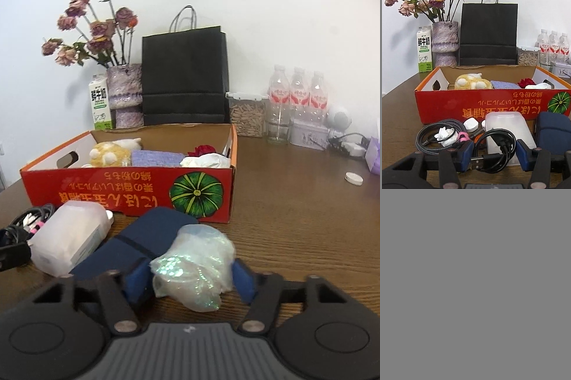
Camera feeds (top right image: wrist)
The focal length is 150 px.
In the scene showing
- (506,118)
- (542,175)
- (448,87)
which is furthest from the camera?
(448,87)

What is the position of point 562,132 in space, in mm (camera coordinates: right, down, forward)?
(135, 59, 205)

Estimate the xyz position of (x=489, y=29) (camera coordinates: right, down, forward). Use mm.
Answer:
(51, -289, 625)

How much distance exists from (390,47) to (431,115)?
768 millimetres

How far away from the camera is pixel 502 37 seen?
0.628m

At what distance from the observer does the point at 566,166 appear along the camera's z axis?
7.2 centimetres

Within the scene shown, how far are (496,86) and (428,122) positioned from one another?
188mm

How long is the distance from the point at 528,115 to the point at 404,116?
0.277 meters

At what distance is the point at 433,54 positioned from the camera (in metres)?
0.721

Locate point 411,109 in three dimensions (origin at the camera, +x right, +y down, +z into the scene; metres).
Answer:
(-0.166, 0.034, 0.357)

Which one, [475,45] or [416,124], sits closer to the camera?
[416,124]

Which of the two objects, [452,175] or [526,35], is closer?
[452,175]

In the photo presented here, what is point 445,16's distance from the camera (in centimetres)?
66.1

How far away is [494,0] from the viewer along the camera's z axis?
66.3 centimetres

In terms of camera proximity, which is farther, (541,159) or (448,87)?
(448,87)

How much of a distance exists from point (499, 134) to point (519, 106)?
142 mm

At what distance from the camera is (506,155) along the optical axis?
0.437 feet

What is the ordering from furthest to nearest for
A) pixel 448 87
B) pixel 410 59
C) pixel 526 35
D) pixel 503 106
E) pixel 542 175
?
pixel 410 59
pixel 526 35
pixel 448 87
pixel 503 106
pixel 542 175

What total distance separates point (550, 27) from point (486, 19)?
0.357 m

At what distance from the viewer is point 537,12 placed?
2.164ft

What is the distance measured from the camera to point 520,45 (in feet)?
2.420

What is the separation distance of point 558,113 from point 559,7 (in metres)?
0.693

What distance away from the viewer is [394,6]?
69.7 cm
